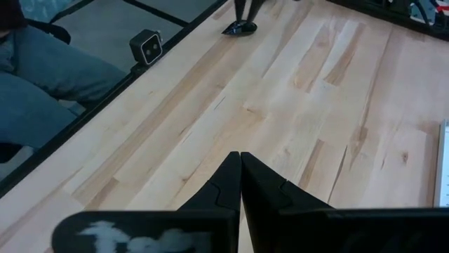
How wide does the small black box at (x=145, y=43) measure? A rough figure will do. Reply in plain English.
For the small black box at (x=145, y=43), the width is 2 inches.

